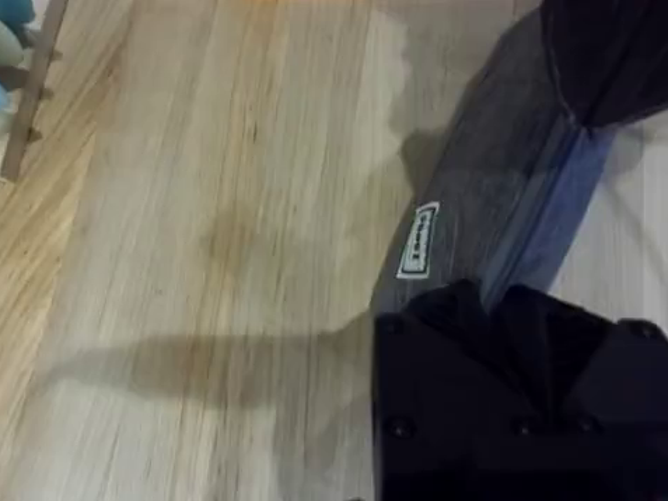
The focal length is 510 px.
[request] Is pixel [161, 371] nearer to the point the photo was taken from than pixel [185, 39]? Yes or no?
[reply] yes
[request] Estimate the camera's range to pixel [385, 25].
[reply] 31.5 cm or so.
[request] Length of the straight line joining pixel [185, 39] and pixel [14, 203]?
[reply] approx 12.9 cm
[request] Give me the range from the camera to pixel [251, 212].
[reply] The camera is 28.1 cm from pixel [251, 212].
[request] What's the range from the camera to pixel [14, 203]?
[reply] 27.1 cm or so.
